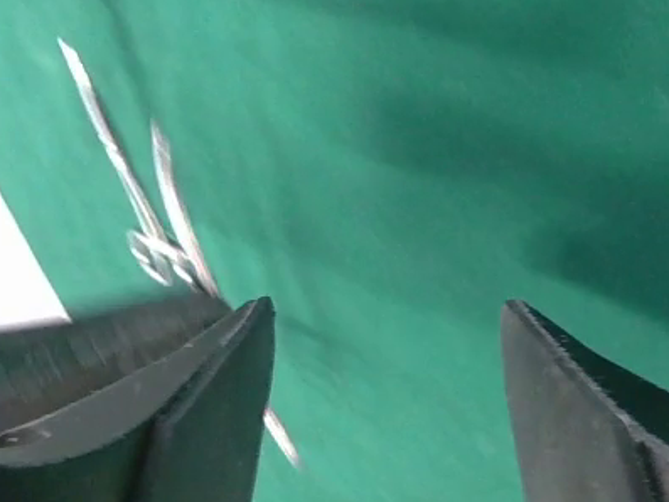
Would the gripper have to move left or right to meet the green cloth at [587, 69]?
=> right
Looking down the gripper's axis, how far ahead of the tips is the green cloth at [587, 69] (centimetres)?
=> 2.0
